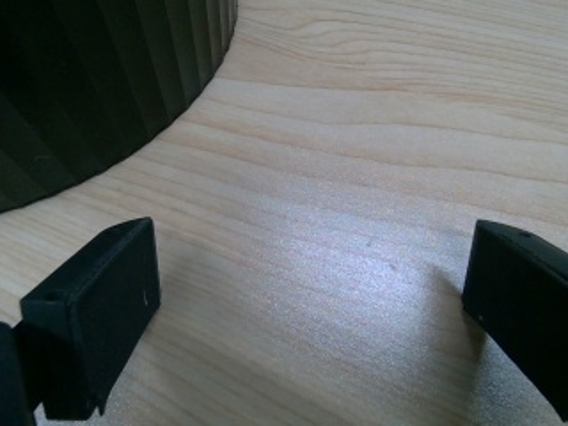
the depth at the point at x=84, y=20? Somewhere near 83mm.
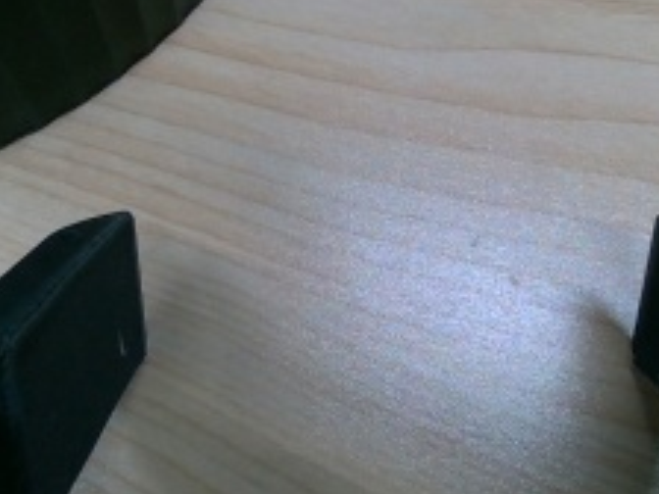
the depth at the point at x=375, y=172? Somewhere near 116mm.
